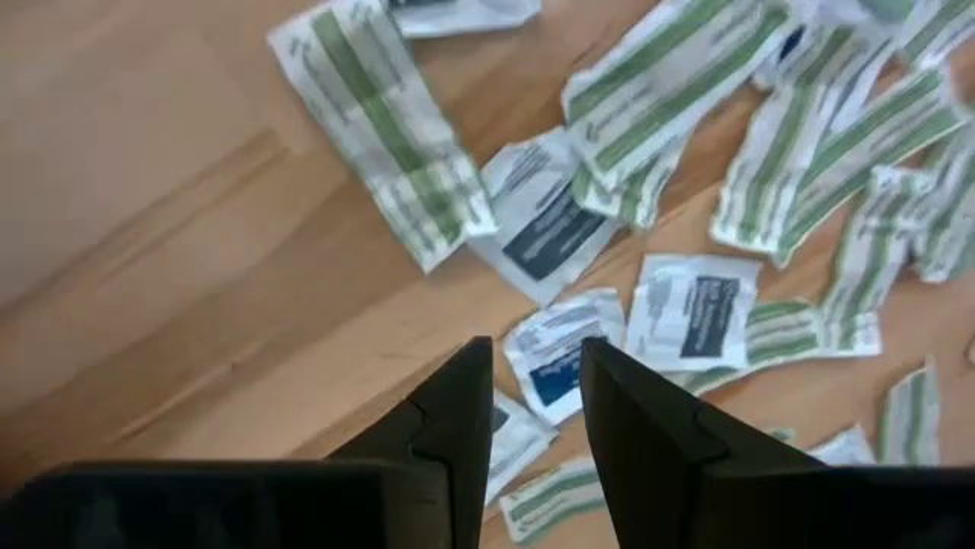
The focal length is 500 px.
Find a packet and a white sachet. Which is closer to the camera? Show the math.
Packet: pixel (340, 48), depth ≈ 14.1 cm
White sachet: pixel (695, 292), depth ≈ 20.0 cm
Depths: 14.1 < 20.0
Closer: packet
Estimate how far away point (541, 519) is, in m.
0.23
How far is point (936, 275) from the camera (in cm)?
22.4
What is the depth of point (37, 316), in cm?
15.6
